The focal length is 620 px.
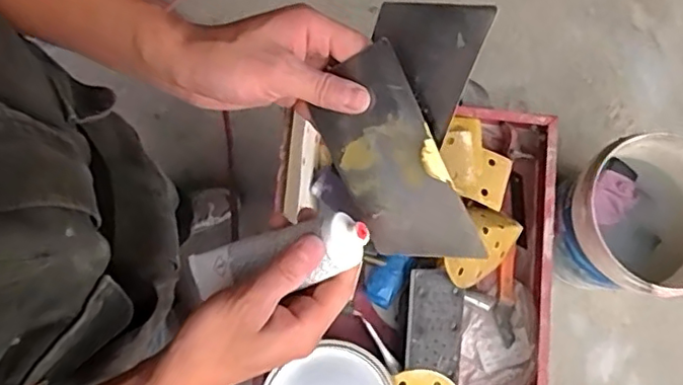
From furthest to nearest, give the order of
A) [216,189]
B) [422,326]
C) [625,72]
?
[625,72] → [216,189] → [422,326]

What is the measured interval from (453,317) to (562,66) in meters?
1.089

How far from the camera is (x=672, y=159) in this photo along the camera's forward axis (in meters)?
1.264

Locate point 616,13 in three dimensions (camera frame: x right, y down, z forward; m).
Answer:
(0.729, -0.474, 1.638)

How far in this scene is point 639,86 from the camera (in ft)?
5.128

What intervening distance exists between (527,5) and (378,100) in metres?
1.378

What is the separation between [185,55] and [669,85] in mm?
1514

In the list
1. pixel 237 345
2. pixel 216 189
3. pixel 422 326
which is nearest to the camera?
pixel 237 345

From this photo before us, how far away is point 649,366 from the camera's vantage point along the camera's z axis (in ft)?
4.930

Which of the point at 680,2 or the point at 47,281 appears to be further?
the point at 680,2

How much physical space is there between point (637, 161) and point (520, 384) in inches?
29.47

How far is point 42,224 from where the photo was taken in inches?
12.47

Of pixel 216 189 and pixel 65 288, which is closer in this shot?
pixel 65 288

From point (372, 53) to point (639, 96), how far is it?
4.634ft

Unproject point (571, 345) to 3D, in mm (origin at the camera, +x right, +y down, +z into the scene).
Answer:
(545, 364, 1466)

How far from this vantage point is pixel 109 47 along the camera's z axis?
38.1cm

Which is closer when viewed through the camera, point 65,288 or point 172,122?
point 65,288

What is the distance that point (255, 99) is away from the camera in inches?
14.26

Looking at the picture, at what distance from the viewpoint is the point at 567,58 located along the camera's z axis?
1593 millimetres

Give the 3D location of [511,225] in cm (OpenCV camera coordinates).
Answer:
(20.7, 4.0, 75.4)

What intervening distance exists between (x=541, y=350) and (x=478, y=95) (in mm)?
324

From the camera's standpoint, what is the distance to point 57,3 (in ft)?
1.248

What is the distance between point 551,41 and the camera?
1595 mm
